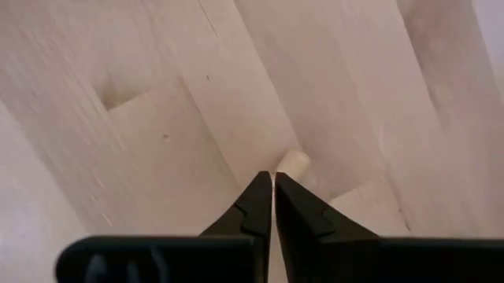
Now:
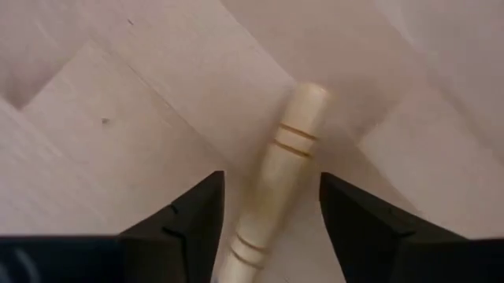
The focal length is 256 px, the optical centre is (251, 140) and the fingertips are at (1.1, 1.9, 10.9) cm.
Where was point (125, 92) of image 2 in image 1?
[187, 121]
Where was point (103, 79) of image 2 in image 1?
[175, 108]
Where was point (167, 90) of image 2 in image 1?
[215, 130]
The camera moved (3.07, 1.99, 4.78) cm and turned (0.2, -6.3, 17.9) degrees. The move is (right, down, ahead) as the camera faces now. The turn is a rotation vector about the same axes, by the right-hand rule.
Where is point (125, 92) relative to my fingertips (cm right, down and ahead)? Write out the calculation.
Same point in image 1: (187, 121)
Lens distortion: small
With the camera's turn undone = (187, 121) rotated by (-0.2, 6.3, -17.9) degrees = (213, 138)
Parallax in x = 213 - 125 = 88 px
Pixels from centre = 213 - 251 = -38 px
Depth = (focal length · move right - pixels from centre · move ahead) / parallax = (256 · 3.07 - (-38) · 4.78) / 88 = (785.92 - (-181.64)) / 88 = 967.56 / 88 = 11.0 cm
Right of the camera = (x - centre x) · depth / focal length = (125 - 251) · 11.0 / 256 = -5.4 cm
Down from the camera = (y - centre y) · depth / focal length = (92 - 140) · 11.0 / 256 = -2.1 cm
Offset = (right, down, depth) - fingertips = (-5.4, -2.1, 11.0) - (1.1, 1.9, 10.9) = (-6.5, -4.0, 0.1) cm
Between the fingers? no
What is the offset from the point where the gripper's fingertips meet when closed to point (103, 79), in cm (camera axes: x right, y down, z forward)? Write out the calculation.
Same point in image 1: (175, 108)
Lens distortion: small
With the camera's turn undone = (175, 108) rotated by (-0.2, 6.3, -17.9) degrees = (199, 130)
Parallax in x = 199 - 103 = 96 px
Pixels from centre = 199 - 251 = -52 px
Depth = (focal length · move right - pixels from centre · move ahead) / parallax = (256 · 3.07 - (-52) · 4.78) / 96 = (785.92 - (-248.56)) / 96 = 1034.48 / 96 = 10.8 cm
Right of the camera = (x - centre x) · depth / focal length = (103 - 251) · 10.8 / 256 = -6.2 cm
Down from the camera = (y - centre y) · depth / focal length = (79 - 140) · 10.8 / 256 = -2.6 cm
Offset = (right, down, depth) - fingertips = (-6.2, -2.6, 10.8) - (1.1, 1.9, 10.9) = (-7.3, -4.5, -0.1) cm
Between the fingers? no
